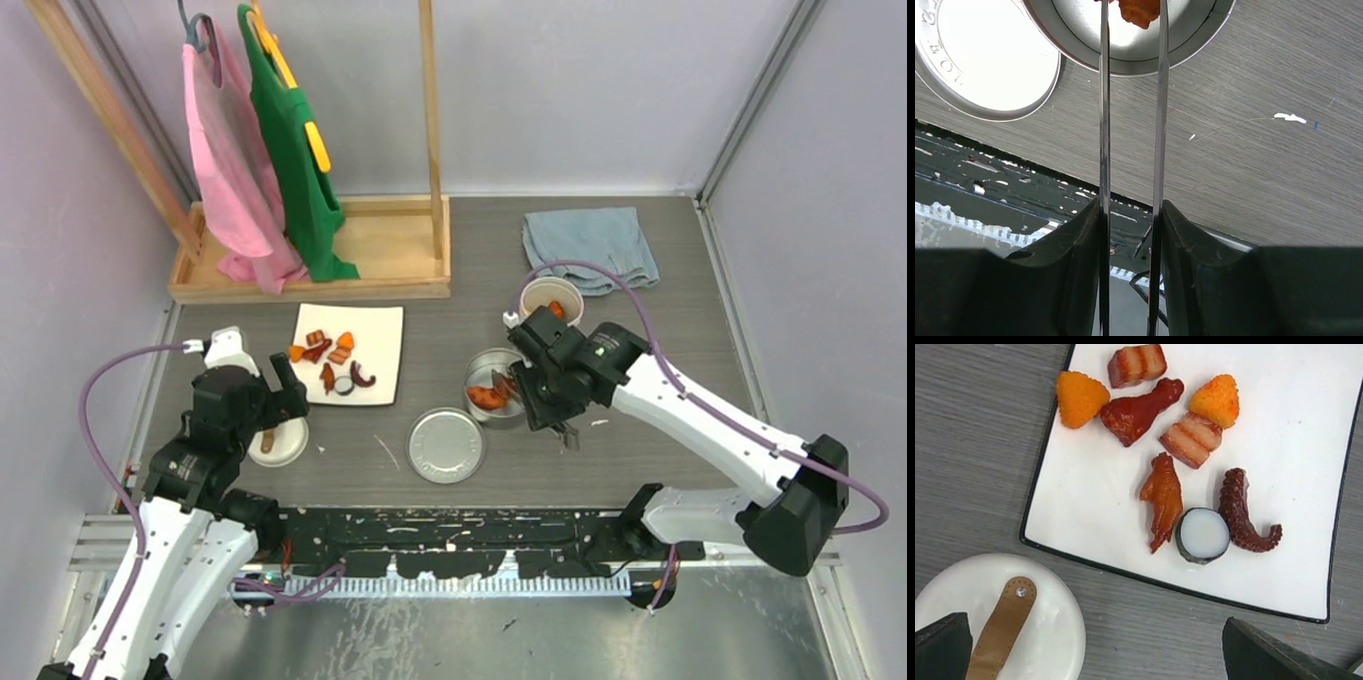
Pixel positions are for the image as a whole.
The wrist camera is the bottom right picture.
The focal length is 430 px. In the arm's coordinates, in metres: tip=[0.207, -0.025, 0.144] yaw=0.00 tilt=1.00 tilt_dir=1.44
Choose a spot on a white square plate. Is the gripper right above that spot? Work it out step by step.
White square plate: pixel (1299, 529)
Spot straight below the gripper: (1060, 621)
Offset right in the picture ~ 0.169 m
Offset up in the picture ~ 0.066 m
Picture right, in the arm's axes = (cos(yaw), sin(yaw)) = (cos(0.00), sin(0.00)) = (1.000, 0.000)
Picture up, in the arm's axes = (-sin(yaw), cos(yaw)) = (0.000, 1.000)
Move = offset right * picture right + offset up * picture up = 0.169 * (1.000, 0.000) + 0.066 * (0.000, 1.000) = (0.169, 0.066) m
New position = tip + move = (0.207, -0.025) + (0.169, 0.066) = (0.376, 0.041) m
Distance to move = sqrt(0.169**2 + 0.066**2) = 0.181 m
Lined up (within 0.02 m)? 0.181 >= 0.02, so no
